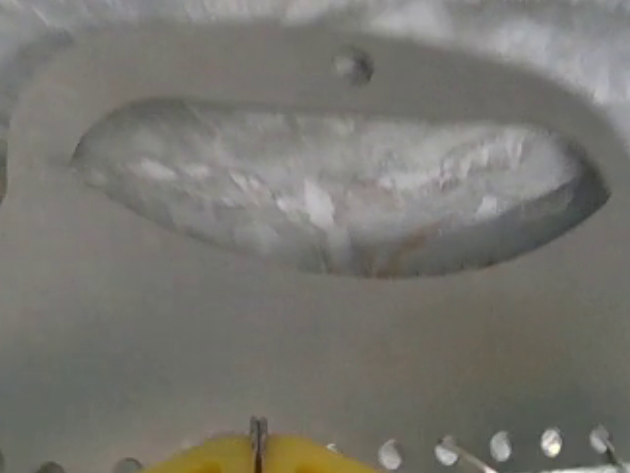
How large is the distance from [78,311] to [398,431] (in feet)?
0.20

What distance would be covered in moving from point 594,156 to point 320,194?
0.201 ft

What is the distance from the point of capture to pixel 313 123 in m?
0.15

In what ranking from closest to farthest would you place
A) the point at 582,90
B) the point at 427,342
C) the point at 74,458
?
the point at 74,458
the point at 427,342
the point at 582,90

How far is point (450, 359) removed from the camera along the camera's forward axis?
146mm

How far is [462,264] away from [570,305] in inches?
0.88

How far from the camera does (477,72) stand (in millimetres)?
158

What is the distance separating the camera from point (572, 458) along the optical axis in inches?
6.03

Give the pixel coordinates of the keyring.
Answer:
(198, 336)

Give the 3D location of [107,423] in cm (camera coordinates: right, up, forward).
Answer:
(-3.5, -3.2, 12.7)

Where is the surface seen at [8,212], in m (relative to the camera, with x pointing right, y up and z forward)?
(-0.052, 0.004, 0.124)

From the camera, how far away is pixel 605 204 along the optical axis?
162mm

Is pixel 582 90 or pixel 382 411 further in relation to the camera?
pixel 582 90

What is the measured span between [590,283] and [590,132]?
0.03 metres

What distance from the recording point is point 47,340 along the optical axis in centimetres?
12.5

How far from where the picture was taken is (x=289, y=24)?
146 mm

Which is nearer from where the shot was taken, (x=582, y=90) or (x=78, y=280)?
(x=78, y=280)

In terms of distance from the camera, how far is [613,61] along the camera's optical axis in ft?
0.56
